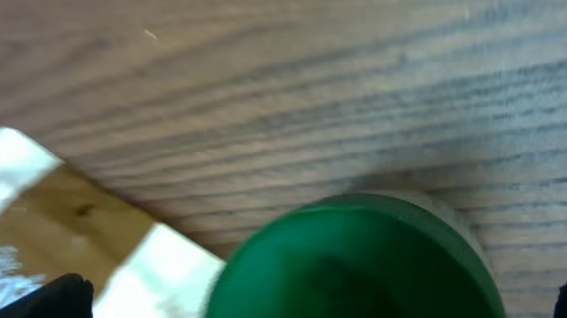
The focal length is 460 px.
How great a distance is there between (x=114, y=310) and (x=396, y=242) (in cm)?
12.5

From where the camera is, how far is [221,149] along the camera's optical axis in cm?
20.1

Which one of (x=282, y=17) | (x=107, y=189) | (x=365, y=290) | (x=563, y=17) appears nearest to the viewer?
(x=365, y=290)

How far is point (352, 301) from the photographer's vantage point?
0.304 feet

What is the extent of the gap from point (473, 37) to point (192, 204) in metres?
0.135

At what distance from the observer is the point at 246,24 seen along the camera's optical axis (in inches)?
7.82

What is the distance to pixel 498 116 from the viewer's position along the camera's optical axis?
16.0 centimetres

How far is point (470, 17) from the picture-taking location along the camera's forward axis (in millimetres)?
165

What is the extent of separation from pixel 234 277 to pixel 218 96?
0.114 m

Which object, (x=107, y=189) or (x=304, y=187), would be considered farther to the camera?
(x=107, y=189)

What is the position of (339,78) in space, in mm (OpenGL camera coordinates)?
(23, 33, -183)

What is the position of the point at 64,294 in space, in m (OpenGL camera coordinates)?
(-0.041, -0.025, -0.092)

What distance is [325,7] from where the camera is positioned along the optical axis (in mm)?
186

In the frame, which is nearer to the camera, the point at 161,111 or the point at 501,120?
the point at 501,120

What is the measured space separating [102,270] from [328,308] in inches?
4.67

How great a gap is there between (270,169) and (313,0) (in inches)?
2.88

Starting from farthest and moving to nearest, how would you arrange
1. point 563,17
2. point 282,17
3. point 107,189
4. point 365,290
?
point 107,189 → point 282,17 → point 563,17 → point 365,290

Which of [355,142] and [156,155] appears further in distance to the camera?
[156,155]

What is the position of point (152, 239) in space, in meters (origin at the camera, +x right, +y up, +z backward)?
(-0.050, -0.031, -0.187)

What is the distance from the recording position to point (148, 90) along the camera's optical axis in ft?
0.706

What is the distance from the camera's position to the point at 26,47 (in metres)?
0.242

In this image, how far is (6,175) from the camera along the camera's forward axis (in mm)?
231
